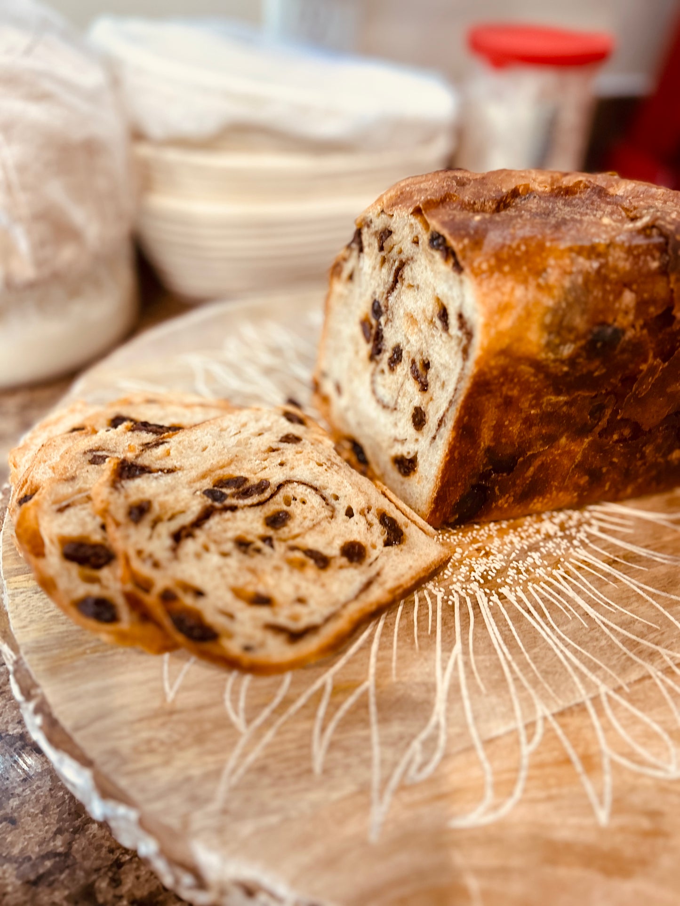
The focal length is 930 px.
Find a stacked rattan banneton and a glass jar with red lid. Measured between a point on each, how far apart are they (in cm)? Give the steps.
Stacked rattan banneton: at (261, 148), depth ~ 66.8 cm
Glass jar with red lid: at (529, 96), depth ~ 73.4 cm
Gap across the image ~ 21.4 cm
Depth gap = 73.4 - 66.8 = 6.6 cm
Distance = sqrt(gap across the image**2 + depth gap**2) = sqrt(21.4**2 + 6.6**2) = 22.4 cm
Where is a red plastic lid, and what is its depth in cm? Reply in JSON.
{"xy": [539, 45], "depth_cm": 70.8}
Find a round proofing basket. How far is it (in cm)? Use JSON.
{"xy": [278, 172], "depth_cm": 66.4}
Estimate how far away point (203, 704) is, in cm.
43.2
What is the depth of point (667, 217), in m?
0.482
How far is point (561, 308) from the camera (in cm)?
45.8
